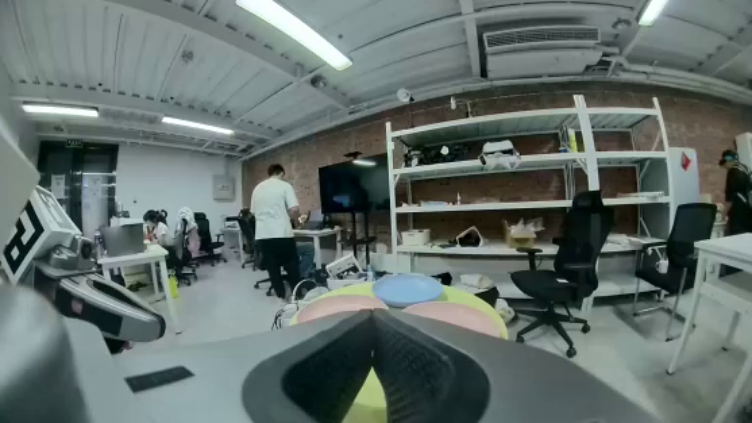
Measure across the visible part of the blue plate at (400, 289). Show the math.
True span: about 24.8 cm
Edges: (373, 291), (442, 291)
Span in pixels = 442 - 373 = 69 px
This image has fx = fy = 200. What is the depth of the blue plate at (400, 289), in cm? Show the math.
Distance = focal length * true span / span in pixels = 200 * 24.8 / 69 = 71.9 cm
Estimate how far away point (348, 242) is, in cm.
260.0
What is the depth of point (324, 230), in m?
2.955
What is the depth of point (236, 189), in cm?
490.7
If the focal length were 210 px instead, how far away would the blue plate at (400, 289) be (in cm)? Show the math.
Distance = focal length * true span / span in pixels = 210 * 24.8 / 69 = 75.5 cm
